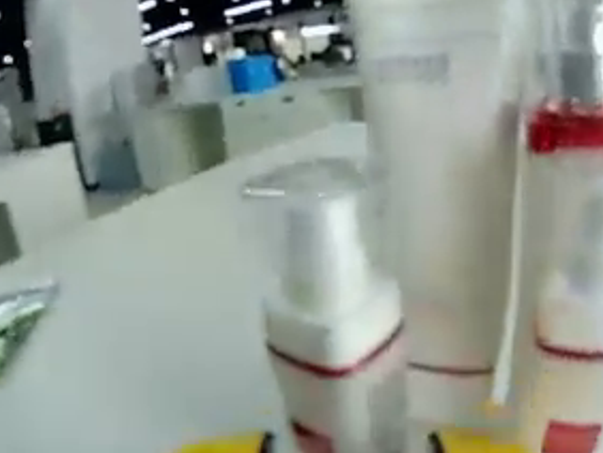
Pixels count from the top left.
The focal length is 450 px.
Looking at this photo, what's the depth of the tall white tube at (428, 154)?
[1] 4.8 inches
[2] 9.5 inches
1
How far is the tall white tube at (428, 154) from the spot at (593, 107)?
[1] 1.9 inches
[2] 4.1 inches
1
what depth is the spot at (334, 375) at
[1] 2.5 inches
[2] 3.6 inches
2
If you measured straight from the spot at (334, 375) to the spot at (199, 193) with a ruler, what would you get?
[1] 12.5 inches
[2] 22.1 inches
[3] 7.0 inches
2
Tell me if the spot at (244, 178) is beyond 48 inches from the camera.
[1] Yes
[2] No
2
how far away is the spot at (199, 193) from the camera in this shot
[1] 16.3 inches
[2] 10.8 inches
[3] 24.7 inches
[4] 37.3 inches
3
